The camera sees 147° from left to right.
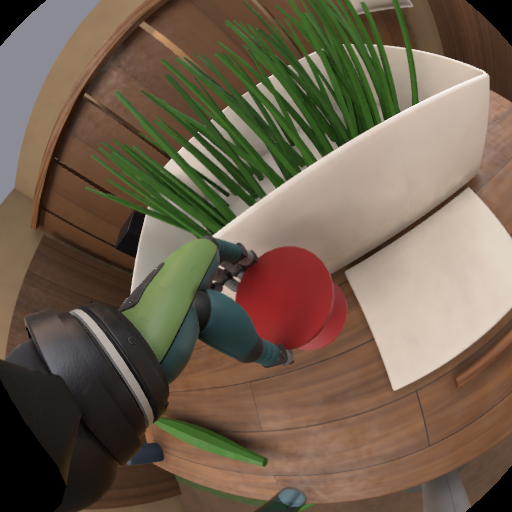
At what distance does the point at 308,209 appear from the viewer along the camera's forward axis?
0.786 ft

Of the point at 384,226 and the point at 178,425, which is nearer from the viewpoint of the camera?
the point at 384,226

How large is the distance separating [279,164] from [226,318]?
516mm

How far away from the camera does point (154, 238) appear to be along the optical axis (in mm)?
504

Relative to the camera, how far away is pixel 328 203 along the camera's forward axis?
238mm

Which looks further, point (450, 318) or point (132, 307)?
point (450, 318)

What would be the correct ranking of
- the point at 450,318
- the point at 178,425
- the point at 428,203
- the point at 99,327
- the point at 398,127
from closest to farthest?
1. the point at 99,327
2. the point at 398,127
3. the point at 450,318
4. the point at 428,203
5. the point at 178,425

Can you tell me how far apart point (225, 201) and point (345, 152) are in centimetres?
55.5

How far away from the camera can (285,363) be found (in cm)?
14.9

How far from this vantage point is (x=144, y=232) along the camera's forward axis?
481 millimetres

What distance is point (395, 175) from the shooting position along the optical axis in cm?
21.5

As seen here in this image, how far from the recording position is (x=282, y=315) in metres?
0.167

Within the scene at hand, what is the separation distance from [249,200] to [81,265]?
2.169m

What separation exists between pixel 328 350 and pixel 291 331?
24.8 centimetres

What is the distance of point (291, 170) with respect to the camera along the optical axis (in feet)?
0.972

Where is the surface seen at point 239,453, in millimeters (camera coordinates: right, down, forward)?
(-36, 435, 284)

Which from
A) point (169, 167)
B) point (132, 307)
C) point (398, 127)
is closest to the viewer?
point (132, 307)

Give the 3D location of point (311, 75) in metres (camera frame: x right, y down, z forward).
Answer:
(0.197, -0.641, 0.482)

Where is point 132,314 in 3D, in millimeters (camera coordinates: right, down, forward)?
(-53, 25, 71)

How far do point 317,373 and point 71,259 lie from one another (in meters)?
2.375

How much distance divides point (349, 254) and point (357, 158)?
0.207m

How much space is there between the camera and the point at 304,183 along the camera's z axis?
20.6 centimetres

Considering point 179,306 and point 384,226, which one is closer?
point 179,306
